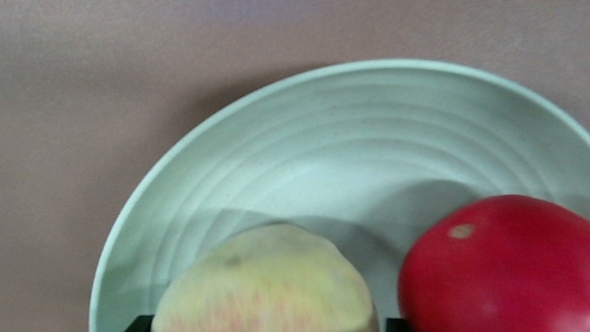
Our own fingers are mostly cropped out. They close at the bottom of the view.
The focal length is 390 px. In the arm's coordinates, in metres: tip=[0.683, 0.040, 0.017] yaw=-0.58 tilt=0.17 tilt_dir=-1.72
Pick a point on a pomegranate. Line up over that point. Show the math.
Pomegranate: at (517, 289)
Going straight down, the gripper lands at: (274, 300)
Error right in the image ~ 0.068 m
Error up in the image ~ 0.042 m
Image right, in the arm's axes = (cos(yaw), sin(yaw)) = (cos(-0.58), sin(-0.58)) = (0.836, -0.548)
Image up, in the arm's axes = (-sin(yaw), cos(yaw)) = (0.548, 0.836)
Move = error right * image right + error up * image up = 0.068 * (0.836, -0.548) + 0.042 * (0.548, 0.836) = (0.080, -0.002) m
Target = tip + move = (0.683, 0.040) + (0.080, -0.002) = (0.763, 0.038) m
Length of the move = sqrt(0.080**2 + (-0.002)**2) = 0.080 m
Lined up before the move (within 0.02 m)? 0.080 >= 0.02, so no
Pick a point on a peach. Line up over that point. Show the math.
Peach: at (266, 330)
Going straight down, the gripper lands at: (274, 300)
Error right in the image ~ -0.003 m
Error up in the image ~ 0.029 m, after correcting for the viewing angle (in raw pixels, the point is below the landing spot)
Image right, in the arm's axes = (cos(yaw), sin(yaw)) = (cos(-0.58), sin(-0.58)) = (0.836, -0.548)
Image up, in the arm's axes = (-sin(yaw), cos(yaw)) = (0.548, 0.836)
Move = error right * image right + error up * image up = -0.003 * (0.836, -0.548) + 0.029 * (0.548, 0.836) = (0.013, 0.026) m
Target = tip + move = (0.683, 0.040) + (0.013, 0.026) = (0.696, 0.066) m
Length of the move = sqrt(0.013**2 + 0.026**2) = 0.029 m
Lined up before the move (within 0.02 m)? 0.029 >= 0.02, so no
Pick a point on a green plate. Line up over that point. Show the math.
Green plate: at (309, 142)
Going straight down, the gripper lands at: (274, 300)
Error right in the image ~ 0.016 m
Error up in the image ~ 0.075 m
Image right, in the arm's axes = (cos(yaw), sin(yaw)) = (cos(-0.58), sin(-0.58)) = (0.836, -0.548)
Image up, in the arm's axes = (-sin(yaw), cos(yaw)) = (0.548, 0.836)
Move = error right * image right + error up * image up = 0.016 * (0.836, -0.548) + 0.075 * (0.548, 0.836) = (0.054, 0.054) m
Target = tip + move = (0.683, 0.040) + (0.054, 0.054) = (0.737, 0.094) m
Length of the move = sqrt(0.054**2 + 0.054**2) = 0.076 m
Lined up before the move (within 0.02 m)? 0.076 >= 0.02, so no
